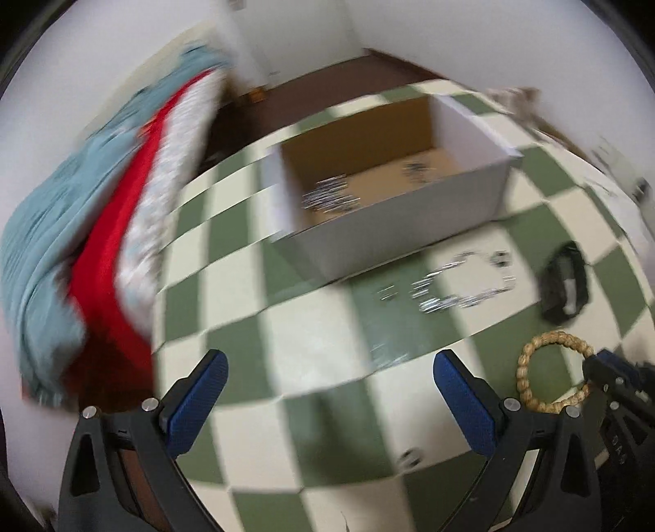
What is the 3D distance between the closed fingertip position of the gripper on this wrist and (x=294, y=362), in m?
0.069

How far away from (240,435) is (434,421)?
0.152 metres

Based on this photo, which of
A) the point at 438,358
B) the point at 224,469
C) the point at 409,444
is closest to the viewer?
the point at 438,358

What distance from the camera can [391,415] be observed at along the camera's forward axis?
14.8 centimetres

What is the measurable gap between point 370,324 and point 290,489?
146 mm

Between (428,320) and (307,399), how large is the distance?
4.15 inches

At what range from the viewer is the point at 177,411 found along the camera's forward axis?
63mm

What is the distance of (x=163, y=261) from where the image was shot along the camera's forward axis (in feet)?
0.985

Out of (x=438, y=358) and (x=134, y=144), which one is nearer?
(x=438, y=358)

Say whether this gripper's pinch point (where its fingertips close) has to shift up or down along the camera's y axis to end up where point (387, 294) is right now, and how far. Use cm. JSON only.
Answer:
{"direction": "up", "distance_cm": 2.3}

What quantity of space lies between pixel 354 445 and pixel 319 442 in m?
0.025

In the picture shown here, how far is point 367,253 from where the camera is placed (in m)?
0.182

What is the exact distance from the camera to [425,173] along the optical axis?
0.735ft

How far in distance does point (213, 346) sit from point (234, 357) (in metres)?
0.030

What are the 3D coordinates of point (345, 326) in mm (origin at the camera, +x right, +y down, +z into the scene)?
(12, 37, 186)

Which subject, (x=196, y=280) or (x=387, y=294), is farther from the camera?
(x=196, y=280)

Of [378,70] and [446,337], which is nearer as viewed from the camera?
[446,337]

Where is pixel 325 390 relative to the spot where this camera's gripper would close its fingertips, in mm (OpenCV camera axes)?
(-3, 47, 39)

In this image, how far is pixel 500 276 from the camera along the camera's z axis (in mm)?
162

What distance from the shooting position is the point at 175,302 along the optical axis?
0.845 ft

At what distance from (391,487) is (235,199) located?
34.4 cm

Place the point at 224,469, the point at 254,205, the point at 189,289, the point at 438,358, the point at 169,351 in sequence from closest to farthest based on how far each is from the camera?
the point at 438,358 → the point at 224,469 → the point at 169,351 → the point at 189,289 → the point at 254,205

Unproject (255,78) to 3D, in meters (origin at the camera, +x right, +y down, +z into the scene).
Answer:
(-0.605, -1.629, 1.506)

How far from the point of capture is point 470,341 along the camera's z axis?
0.152 metres

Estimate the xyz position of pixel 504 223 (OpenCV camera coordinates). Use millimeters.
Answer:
(153, -47, 178)

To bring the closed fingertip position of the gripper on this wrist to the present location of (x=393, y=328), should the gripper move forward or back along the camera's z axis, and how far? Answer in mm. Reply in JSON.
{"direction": "forward", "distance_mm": 44}

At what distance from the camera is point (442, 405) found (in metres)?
0.140
